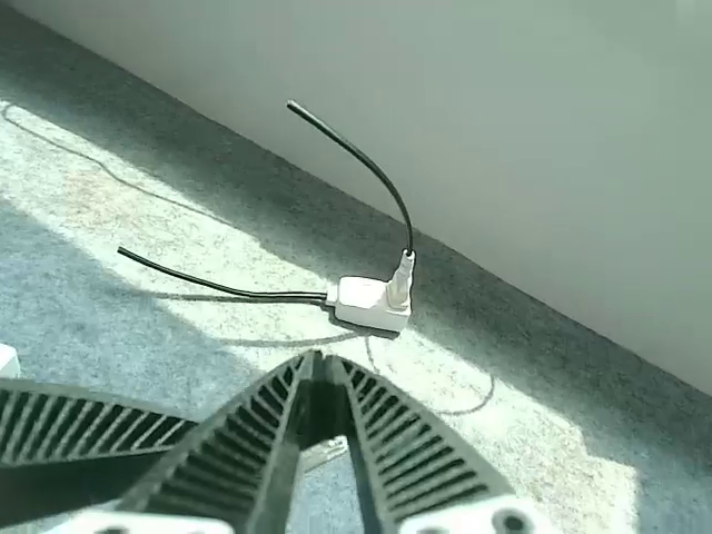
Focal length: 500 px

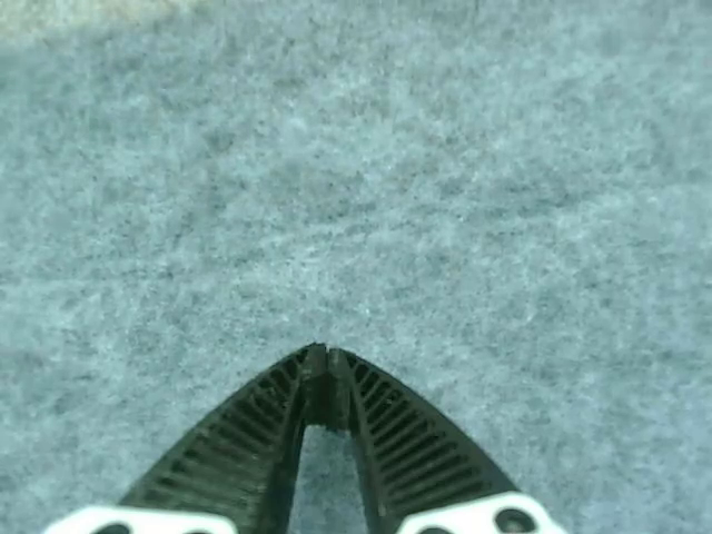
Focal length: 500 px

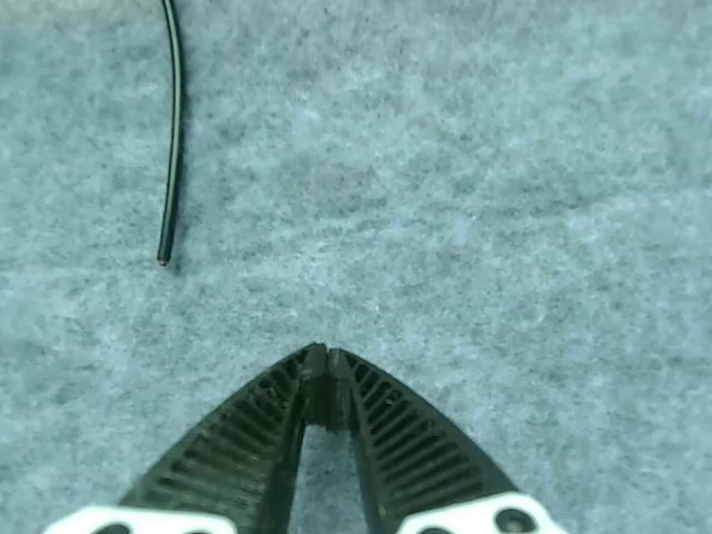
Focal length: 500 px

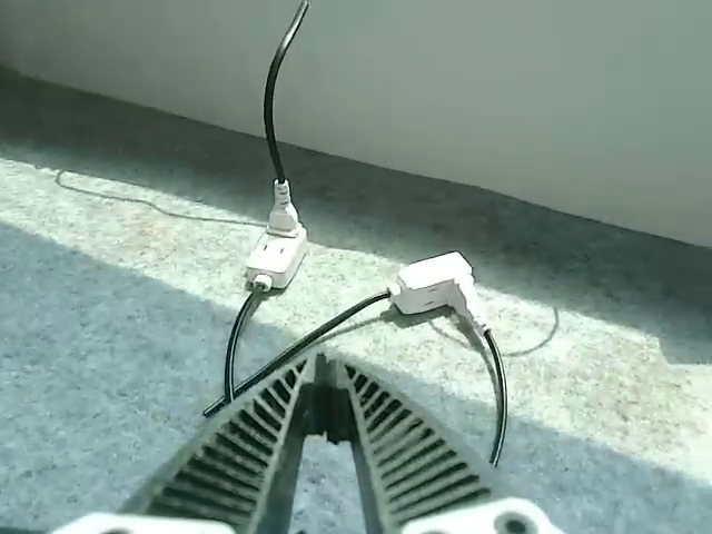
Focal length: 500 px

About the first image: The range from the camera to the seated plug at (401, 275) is 32.0 cm.
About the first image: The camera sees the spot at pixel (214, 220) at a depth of 36.6 cm.
